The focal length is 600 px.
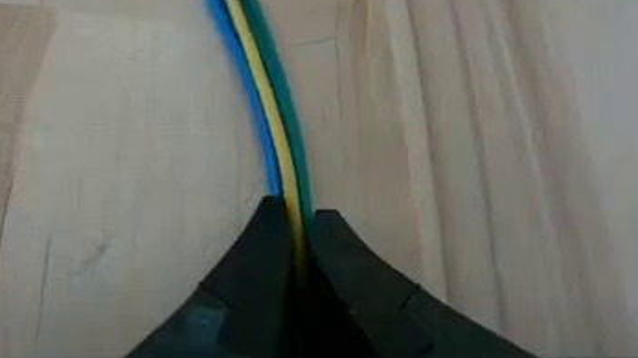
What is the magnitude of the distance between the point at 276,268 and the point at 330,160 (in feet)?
0.083

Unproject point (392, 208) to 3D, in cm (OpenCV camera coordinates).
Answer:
(1.2, 0.5, 10.3)

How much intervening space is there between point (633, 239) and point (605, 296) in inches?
0.50

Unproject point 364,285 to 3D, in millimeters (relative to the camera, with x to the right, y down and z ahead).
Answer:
(5, 13, 78)

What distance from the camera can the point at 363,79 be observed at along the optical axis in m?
0.106

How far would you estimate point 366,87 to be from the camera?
106 mm

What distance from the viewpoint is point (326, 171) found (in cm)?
10.1

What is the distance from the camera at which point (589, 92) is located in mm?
121

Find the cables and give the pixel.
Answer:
(265,74)

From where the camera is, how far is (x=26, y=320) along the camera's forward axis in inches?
3.36

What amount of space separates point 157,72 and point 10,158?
2.9 cm

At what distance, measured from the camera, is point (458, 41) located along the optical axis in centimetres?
11.4

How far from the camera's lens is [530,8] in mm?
121

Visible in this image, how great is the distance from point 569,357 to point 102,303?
3.07 inches

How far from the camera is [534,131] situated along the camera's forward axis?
115 millimetres

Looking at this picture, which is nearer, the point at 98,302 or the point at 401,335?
the point at 401,335

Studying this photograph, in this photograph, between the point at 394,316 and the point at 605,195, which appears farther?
the point at 605,195

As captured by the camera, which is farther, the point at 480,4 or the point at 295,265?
the point at 480,4
